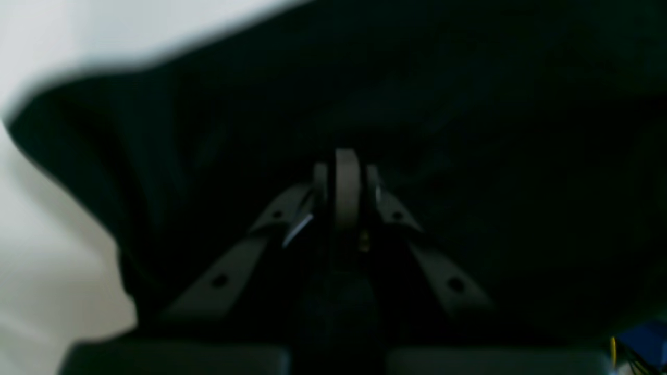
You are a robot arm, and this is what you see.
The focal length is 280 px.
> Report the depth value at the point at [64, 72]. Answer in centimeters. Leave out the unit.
15
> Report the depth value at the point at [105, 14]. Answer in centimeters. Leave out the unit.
15
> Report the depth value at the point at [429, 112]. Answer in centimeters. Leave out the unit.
14
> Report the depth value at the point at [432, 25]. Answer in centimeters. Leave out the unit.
13
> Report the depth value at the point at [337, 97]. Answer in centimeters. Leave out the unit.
13
